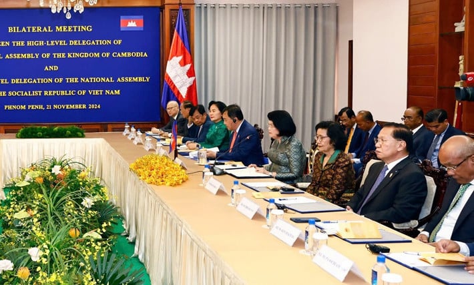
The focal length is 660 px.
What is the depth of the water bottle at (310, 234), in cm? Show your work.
Edge pixels: (314, 219), (306, 252)
Real size across the view ≈ 13.0 cm
Apparent size = √((314 − 306)² + (252 − 219)²) = 34 px
Depth = focal length × real size / apparent size = 660 × 13.0 / 34 = 252.4 cm
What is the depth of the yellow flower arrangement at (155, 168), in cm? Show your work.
Edge pixels: (129, 166), (188, 175)
Real size across the view ≈ 40.3 cm
Apparent size = √((188 − 129)² + (175 − 166)²) = 60 px
Depth = focal length × real size / apparent size = 660 × 40.3 / 60 = 443.3 cm
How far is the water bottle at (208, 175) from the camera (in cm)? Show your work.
Edge pixels: (205, 164), (204, 186)
Real size across the view ≈ 13.8 cm
Apparent size = √((205 − 204)² + (186 − 164)²) = 22 px
Depth = focal length × real size / apparent size = 660 × 13.8 / 22 = 414.0 cm
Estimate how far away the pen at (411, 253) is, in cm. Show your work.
Edge pixels: (404, 253), (419, 253)
Real size across the view ≈ 5.9 cm
Apparent size = 419 − 404 = 15 px
Depth = focal length × real size / apparent size = 660 × 5.9 / 15 = 259.6 cm
